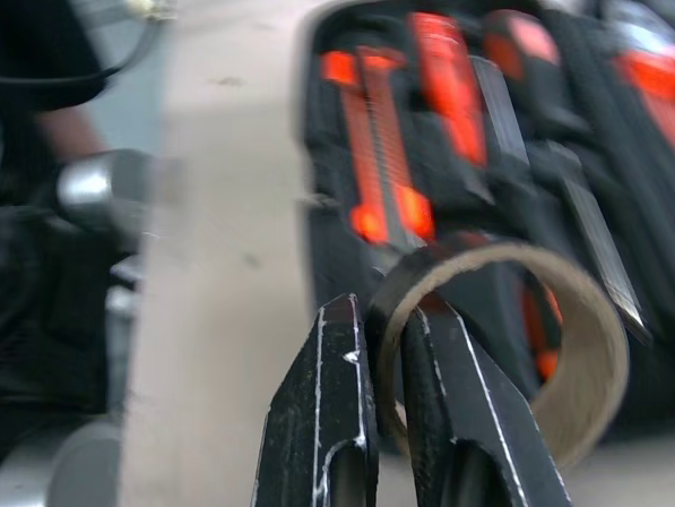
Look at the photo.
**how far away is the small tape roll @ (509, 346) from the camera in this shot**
154 mm

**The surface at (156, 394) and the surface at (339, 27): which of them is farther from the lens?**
The surface at (339, 27)

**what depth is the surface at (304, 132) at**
206 mm

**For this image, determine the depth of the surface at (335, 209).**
189 mm

